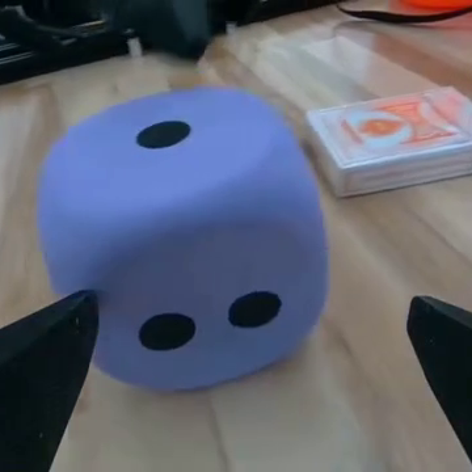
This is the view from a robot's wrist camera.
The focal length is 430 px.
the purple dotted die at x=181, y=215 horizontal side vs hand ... left
